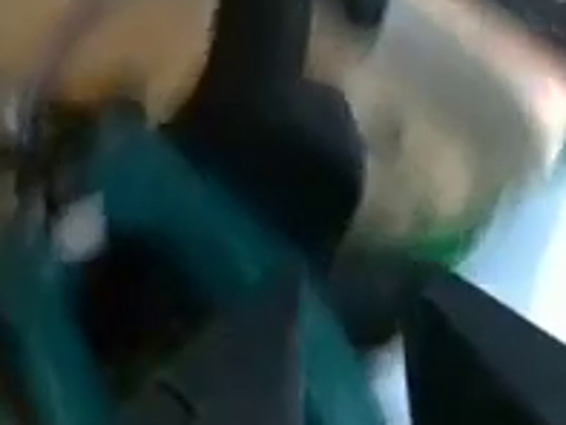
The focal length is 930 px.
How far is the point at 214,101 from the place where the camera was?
0.182 m

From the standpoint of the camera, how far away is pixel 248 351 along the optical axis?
0.081 meters

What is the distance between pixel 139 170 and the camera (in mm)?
178

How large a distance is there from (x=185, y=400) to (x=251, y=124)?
11.0 centimetres

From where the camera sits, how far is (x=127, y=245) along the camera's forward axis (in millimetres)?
174

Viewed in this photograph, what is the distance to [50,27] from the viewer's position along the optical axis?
0.210 m

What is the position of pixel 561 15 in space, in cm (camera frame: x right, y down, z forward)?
(19.0, -13.5, 63.5)

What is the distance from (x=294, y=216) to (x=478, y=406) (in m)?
0.098

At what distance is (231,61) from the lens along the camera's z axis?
18.5cm

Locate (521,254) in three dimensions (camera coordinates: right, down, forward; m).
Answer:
(0.040, 0.007, 0.160)

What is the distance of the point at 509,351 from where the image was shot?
82 mm

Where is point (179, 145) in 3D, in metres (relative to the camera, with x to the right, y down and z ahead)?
(-0.020, -0.013, 0.183)

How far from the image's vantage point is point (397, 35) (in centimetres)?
21.0

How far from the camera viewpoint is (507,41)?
0.596m
